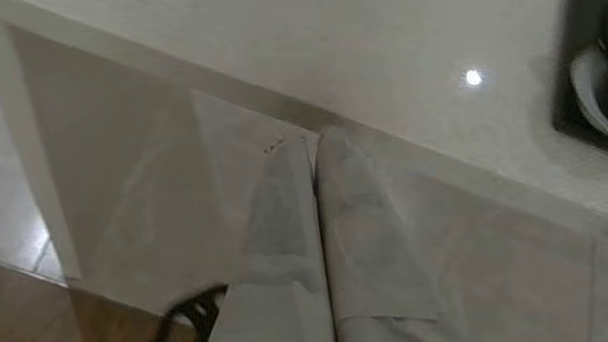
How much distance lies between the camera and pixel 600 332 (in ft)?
4.665

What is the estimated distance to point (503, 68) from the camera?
0.587 meters

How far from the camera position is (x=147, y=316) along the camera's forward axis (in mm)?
1290

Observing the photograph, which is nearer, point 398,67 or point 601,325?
point 398,67

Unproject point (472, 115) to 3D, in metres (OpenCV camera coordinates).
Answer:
(0.145, -0.048, 0.555)

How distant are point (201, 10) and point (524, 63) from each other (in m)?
0.301

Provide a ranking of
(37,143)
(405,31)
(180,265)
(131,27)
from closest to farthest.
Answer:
(131,27) < (405,31) < (37,143) < (180,265)

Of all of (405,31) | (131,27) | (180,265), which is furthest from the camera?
(180,265)

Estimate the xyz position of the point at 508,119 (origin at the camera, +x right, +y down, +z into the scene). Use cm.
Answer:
(17.8, -4.5, 56.3)

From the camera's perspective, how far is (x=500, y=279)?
141.4cm

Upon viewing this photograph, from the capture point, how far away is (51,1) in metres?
0.499

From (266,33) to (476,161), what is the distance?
0.689 ft

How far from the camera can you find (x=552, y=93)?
1.925ft

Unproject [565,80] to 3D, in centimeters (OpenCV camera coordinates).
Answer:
(23.5, -8.2, 58.3)

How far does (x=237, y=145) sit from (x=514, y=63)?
919 mm

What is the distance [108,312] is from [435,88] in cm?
96.8

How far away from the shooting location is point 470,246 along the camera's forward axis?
4.715 ft

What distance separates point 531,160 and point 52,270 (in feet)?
3.494

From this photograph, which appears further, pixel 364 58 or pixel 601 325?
pixel 601 325

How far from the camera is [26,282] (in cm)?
125.8

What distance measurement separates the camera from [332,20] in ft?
1.861

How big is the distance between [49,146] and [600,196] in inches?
23.17

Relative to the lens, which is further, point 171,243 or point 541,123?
point 171,243
